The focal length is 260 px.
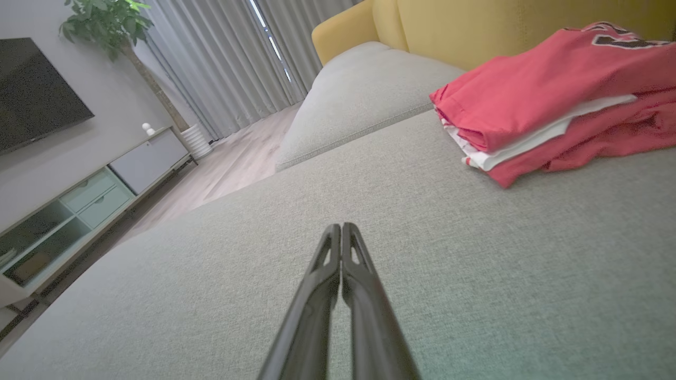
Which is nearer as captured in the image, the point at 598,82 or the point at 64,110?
the point at 598,82

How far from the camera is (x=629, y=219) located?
0.492ft

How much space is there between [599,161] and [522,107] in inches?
2.77

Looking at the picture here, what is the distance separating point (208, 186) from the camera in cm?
206.2

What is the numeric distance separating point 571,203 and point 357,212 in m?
0.162

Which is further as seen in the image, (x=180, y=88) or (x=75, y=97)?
(x=180, y=88)

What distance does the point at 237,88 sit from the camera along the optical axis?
351.3 centimetres

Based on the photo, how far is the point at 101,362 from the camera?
248 mm

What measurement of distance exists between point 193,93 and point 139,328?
13.583ft

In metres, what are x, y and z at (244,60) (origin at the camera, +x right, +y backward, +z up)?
(-1.211, -3.319, 1.948)

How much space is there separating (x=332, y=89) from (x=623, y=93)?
872 millimetres

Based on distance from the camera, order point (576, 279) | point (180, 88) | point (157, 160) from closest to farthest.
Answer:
point (576, 279) → point (157, 160) → point (180, 88)

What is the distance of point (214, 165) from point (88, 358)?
2553 millimetres

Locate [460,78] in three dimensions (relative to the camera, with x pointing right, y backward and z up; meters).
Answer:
(0.146, -0.309, 0.160)

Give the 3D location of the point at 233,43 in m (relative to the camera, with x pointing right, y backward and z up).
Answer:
(-1.323, -3.208, 2.104)

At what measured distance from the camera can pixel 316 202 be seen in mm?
299

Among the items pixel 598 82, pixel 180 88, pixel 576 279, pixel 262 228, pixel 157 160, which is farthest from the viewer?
pixel 180 88

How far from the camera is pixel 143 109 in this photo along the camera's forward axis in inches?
113.69

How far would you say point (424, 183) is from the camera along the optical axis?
0.813ft

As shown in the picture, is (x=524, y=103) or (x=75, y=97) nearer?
(x=524, y=103)

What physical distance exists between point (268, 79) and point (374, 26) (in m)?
1.708

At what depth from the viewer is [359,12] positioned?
7.377 ft

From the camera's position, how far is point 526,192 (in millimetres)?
195
